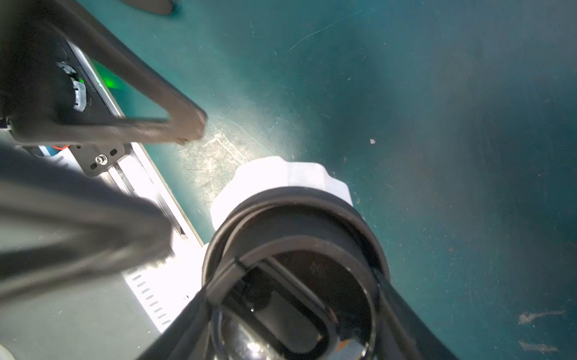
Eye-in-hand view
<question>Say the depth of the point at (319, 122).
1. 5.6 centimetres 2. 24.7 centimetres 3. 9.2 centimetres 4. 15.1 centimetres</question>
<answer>2</answer>
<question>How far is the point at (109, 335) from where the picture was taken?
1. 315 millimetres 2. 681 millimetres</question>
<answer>1</answer>
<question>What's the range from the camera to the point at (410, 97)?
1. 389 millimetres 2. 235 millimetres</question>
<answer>2</answer>
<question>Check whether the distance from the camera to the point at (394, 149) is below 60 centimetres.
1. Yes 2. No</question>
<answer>1</answer>
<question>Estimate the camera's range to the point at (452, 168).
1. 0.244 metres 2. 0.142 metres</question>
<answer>1</answer>
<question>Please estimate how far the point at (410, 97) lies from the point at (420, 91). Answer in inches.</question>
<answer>0.5 inches</answer>
